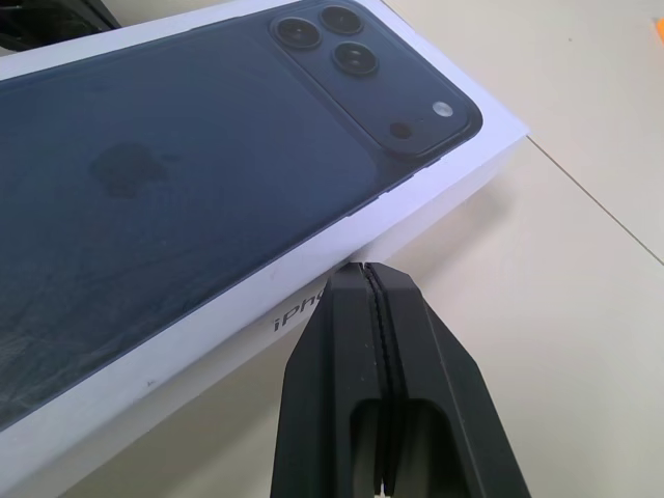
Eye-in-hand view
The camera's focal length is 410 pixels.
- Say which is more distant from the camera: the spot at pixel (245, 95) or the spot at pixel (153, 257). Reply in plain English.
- Looks like the spot at pixel (245, 95).
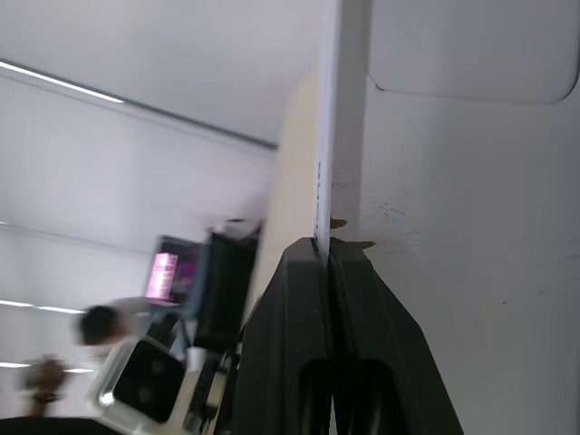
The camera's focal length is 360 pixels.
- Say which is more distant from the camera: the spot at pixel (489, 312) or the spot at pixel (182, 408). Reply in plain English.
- Looks like the spot at pixel (182, 408).
